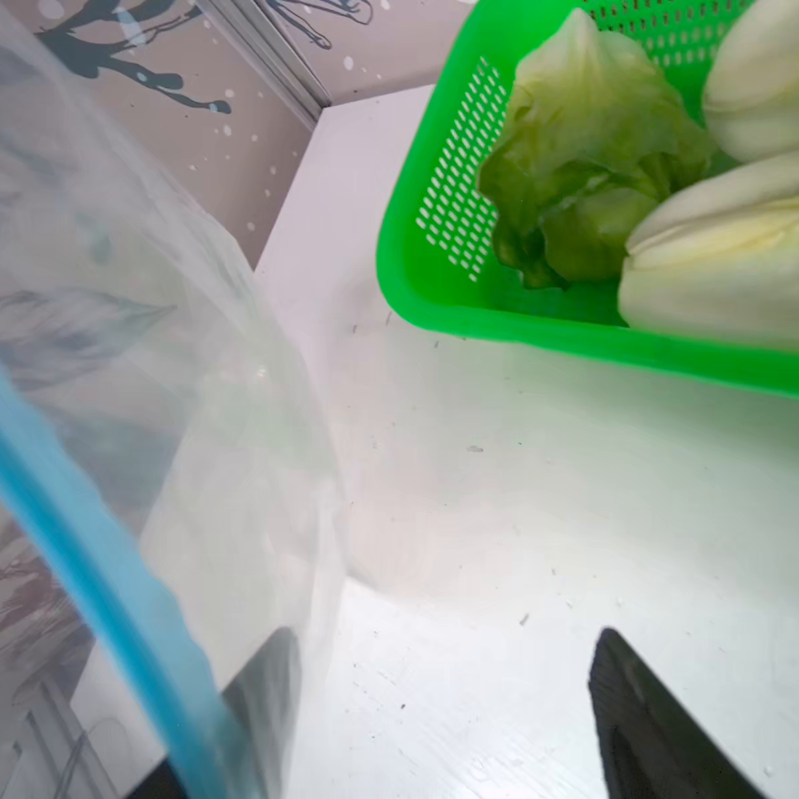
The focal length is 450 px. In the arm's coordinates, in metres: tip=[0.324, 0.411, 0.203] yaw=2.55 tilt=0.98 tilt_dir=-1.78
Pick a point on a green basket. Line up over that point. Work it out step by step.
Green basket: at (449, 287)
Spot straight below the gripper: (611, 626)
Offset right in the image ≈ -0.075 m
Offset up in the image ≈ 0.206 m
Image right, in the arm's axes = (cos(yaw), sin(yaw)) = (cos(2.55), sin(2.55)) = (-0.830, 0.558)
Image up, in the arm's axes = (-sin(yaw), cos(yaw)) = (-0.558, -0.830)
Move = offset right * image right + offset up * image up = -0.075 * (-0.830, 0.558) + 0.206 * (-0.558, -0.830) = (-0.053, -0.213) m
New position = tip + move = (0.324, 0.411) + (-0.053, -0.213) = (0.271, 0.198) m
Distance to move = sqrt((-0.053)^2 + (-0.213)^2) = 0.219 m
Lined up before moving (within 0.02 m)? 0.219 >= 0.02, so no
